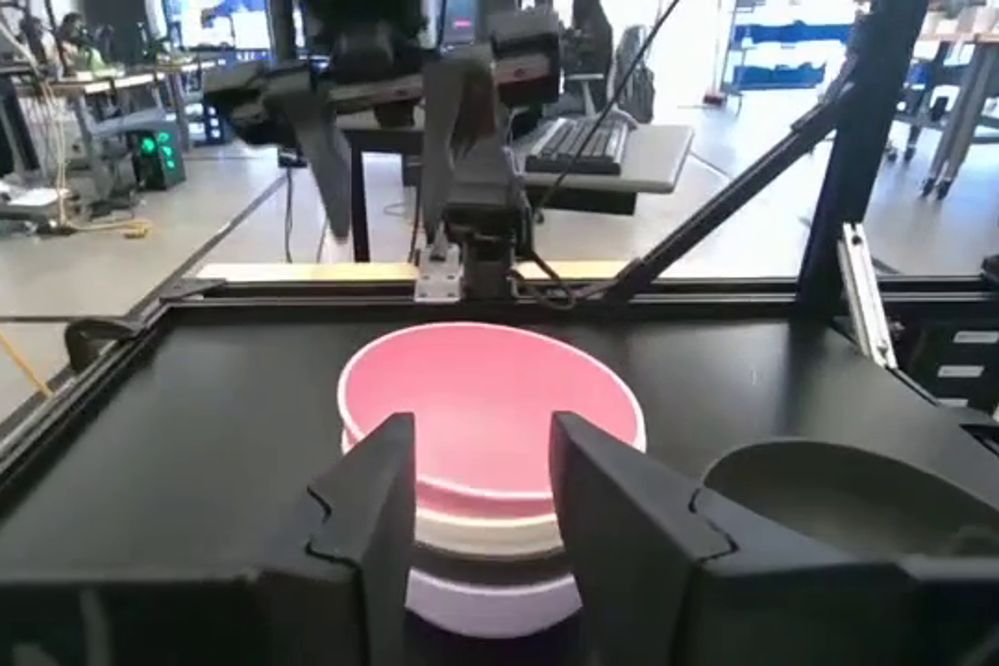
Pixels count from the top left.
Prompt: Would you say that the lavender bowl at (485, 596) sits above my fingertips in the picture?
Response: no

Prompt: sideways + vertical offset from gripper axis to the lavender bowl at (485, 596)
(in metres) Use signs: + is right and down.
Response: 0.013, 0.138

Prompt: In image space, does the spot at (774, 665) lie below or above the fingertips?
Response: below

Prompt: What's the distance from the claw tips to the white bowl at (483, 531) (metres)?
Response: 0.148

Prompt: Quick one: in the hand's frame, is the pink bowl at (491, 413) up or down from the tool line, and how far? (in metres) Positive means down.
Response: 0.111

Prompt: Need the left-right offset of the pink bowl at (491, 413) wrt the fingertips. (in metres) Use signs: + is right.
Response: 0.026

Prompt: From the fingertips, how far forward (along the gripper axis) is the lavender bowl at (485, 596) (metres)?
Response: 0.108

